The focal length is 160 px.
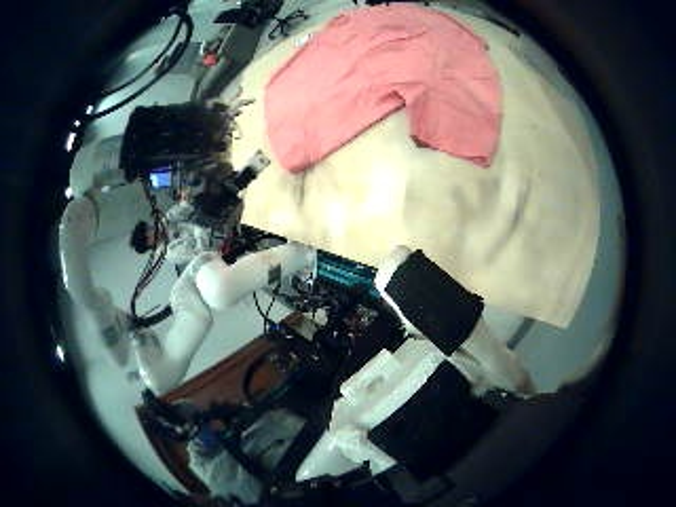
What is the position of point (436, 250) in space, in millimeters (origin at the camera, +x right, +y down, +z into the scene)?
(191, 2, 263)

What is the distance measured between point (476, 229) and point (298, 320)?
184.7cm

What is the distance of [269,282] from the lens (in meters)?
0.392

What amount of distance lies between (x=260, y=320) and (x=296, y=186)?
1.763 metres

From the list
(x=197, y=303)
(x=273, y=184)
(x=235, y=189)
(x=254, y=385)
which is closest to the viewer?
(x=235, y=189)

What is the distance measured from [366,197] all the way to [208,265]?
375mm

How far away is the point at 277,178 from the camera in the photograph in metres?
0.444

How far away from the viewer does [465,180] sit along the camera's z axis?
0.662 feet

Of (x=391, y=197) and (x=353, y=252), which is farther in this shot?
(x=353, y=252)

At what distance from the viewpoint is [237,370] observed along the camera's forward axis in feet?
3.410

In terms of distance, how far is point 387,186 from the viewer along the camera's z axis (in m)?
0.284

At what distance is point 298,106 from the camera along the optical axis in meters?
0.326

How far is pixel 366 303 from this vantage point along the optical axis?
44.2cm

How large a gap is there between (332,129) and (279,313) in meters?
1.969

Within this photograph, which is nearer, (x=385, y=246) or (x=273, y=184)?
(x=385, y=246)

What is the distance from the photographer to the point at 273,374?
114.5 centimetres

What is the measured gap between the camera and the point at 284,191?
1.449 ft

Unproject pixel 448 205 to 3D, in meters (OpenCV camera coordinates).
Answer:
(0.200, -0.075, 0.231)

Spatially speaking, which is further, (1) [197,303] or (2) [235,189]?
(1) [197,303]

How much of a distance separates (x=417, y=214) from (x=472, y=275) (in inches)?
6.19

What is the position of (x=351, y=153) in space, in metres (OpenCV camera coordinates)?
(0.039, -0.203, 0.302)

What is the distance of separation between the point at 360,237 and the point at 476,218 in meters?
0.232

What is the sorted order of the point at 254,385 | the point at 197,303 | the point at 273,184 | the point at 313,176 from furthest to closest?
the point at 254,385, the point at 273,184, the point at 313,176, the point at 197,303
